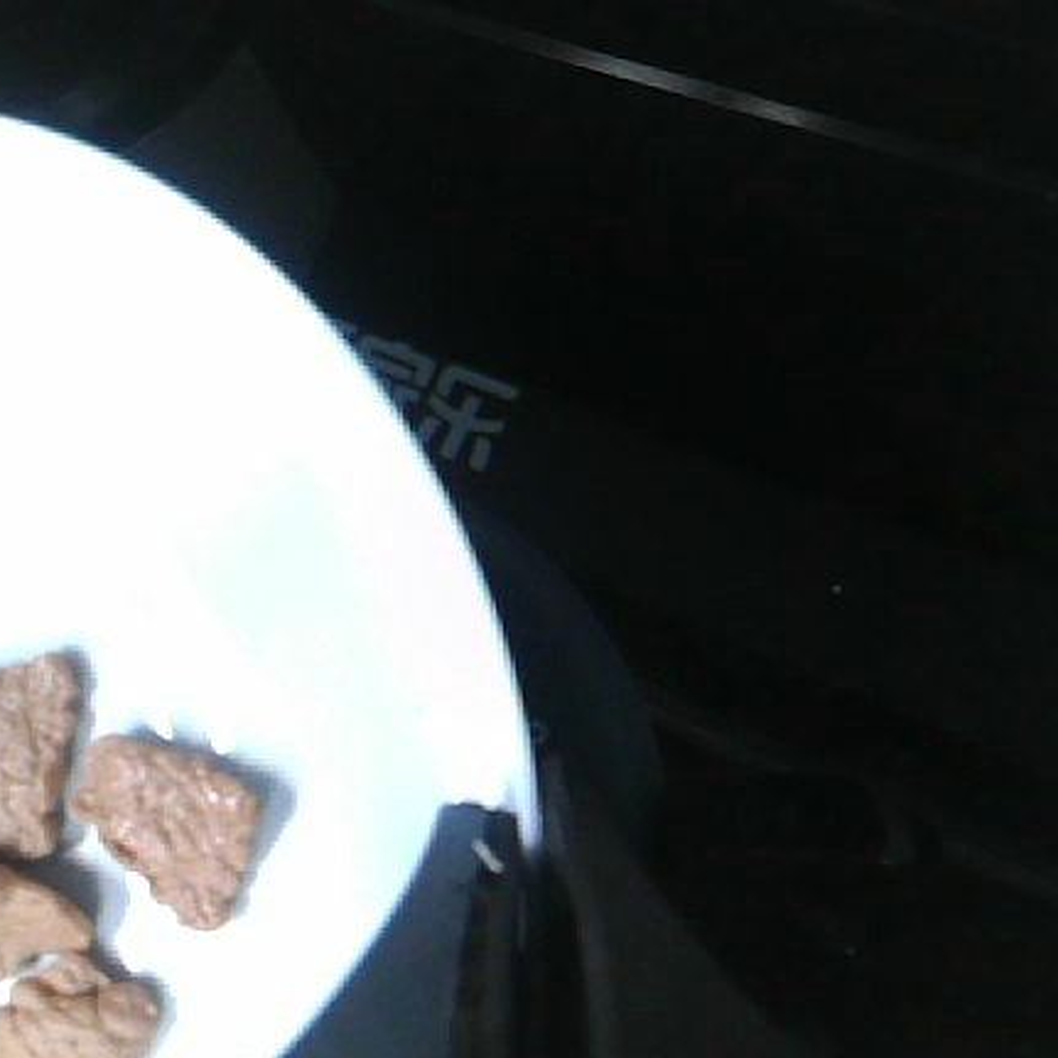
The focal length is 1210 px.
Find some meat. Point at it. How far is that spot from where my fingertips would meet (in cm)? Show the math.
Where the fingertips would meet: pixel (534, 892), depth ≈ 11.7 cm
Meat: pixel (175, 816), depth ≈ 14.2 cm
Forward = object depth - fingertip depth = 14.2 - 11.7 = 2.5 cm
Right of the fingertips ≈ -4.1 cm
Down from the fingertips ≈ -0.2 cm
Straight-line distance = sqrt(forward^2 + right^2 + down^2) = sqrt(2.5^2 + (-4.1)^2 + (-0.2)^2) = 4.8 cm
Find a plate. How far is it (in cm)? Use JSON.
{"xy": [38, 416], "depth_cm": 14.5}
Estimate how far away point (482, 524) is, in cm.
18.1
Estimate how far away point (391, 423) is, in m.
0.119
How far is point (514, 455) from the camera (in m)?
0.191
